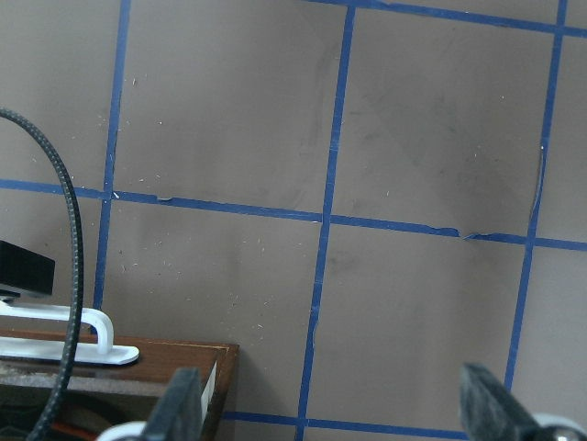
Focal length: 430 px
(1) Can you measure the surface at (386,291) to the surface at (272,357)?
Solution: 15.1 cm.
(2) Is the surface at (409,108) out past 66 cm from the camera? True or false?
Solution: False.
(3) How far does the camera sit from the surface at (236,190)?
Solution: 47.4 cm.
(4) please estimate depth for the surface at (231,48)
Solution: 46.3 cm.
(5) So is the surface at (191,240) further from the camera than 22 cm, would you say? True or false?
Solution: True.
